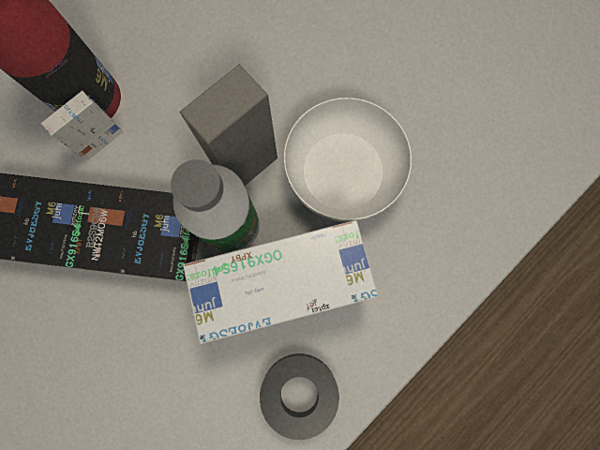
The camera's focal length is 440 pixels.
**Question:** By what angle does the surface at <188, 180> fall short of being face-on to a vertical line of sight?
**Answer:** 0°

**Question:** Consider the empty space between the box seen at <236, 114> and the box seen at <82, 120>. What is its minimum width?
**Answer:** 98 millimetres

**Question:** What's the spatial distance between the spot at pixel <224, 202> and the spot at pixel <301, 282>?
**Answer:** 82 millimetres

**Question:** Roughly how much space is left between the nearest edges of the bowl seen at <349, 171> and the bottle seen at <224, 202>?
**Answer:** 35 millimetres

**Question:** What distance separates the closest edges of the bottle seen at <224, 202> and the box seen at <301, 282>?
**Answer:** 10 millimetres

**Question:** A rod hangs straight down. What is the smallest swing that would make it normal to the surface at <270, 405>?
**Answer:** 0°

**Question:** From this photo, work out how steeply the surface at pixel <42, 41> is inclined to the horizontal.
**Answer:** 61°

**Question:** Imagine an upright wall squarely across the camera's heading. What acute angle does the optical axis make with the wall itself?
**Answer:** 10°

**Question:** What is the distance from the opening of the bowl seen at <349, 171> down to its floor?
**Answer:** 39 millimetres

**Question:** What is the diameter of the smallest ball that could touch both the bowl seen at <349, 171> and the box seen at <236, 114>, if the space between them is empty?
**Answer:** 9 millimetres

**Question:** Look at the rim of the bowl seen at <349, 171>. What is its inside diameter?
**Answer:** 106 millimetres

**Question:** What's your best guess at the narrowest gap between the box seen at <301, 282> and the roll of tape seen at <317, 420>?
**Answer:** 31 millimetres

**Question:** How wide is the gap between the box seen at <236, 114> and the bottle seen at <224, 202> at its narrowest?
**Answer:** 4 millimetres

